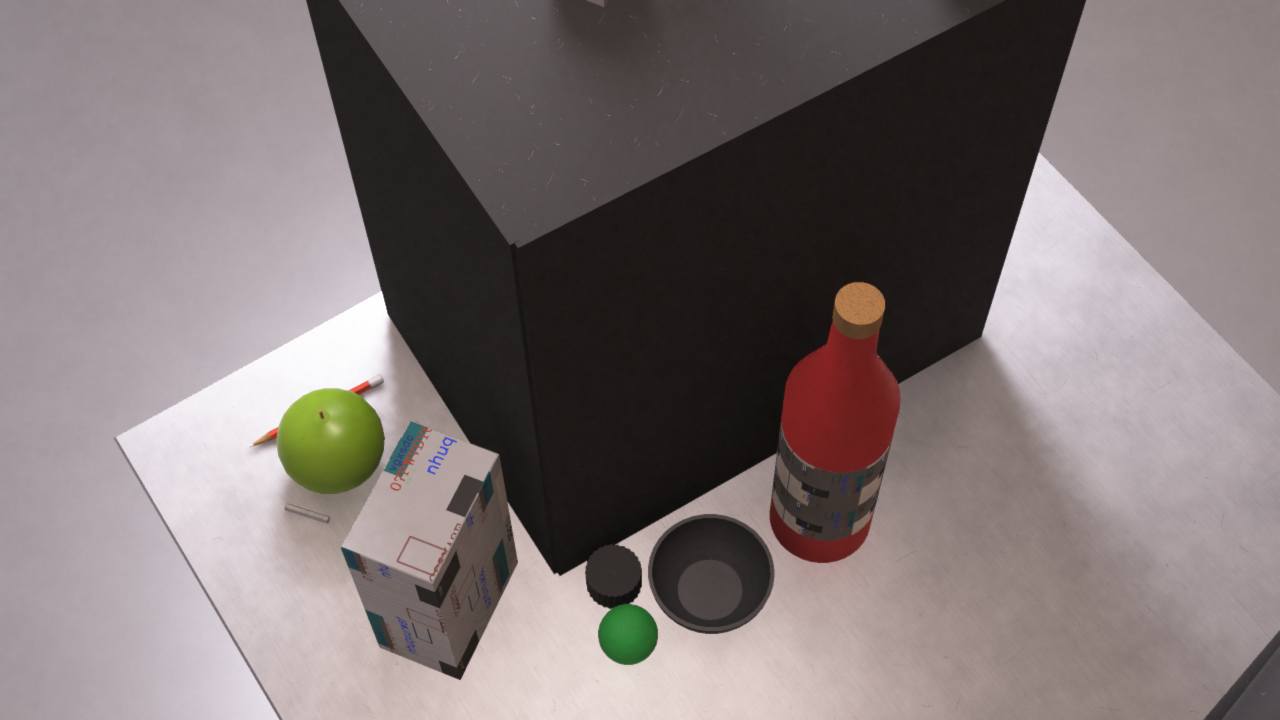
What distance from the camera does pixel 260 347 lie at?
2175 mm

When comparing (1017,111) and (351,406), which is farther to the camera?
(351,406)

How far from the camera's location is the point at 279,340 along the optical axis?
218.0cm

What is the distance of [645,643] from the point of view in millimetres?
1215

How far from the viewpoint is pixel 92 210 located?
2.28 metres

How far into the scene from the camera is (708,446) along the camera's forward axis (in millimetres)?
1245

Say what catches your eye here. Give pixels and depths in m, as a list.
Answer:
- cap [613,576]: 1.253 m
- ball [628,634]: 1.211 m

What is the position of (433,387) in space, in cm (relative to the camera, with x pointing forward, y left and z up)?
(136.0, 16.2, -2.2)

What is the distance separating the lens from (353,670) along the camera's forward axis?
1244 mm

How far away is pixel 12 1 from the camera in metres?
2.47

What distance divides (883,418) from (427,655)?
14.35 inches

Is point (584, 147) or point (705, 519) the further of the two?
point (705, 519)

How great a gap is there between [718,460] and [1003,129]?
12.84 inches

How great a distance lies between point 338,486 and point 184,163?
3.837ft

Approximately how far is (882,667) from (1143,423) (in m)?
0.29

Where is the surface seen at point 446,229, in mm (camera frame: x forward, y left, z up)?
(1029, 115, 77)

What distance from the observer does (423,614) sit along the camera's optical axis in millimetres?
1145

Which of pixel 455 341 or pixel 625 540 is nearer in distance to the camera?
pixel 455 341
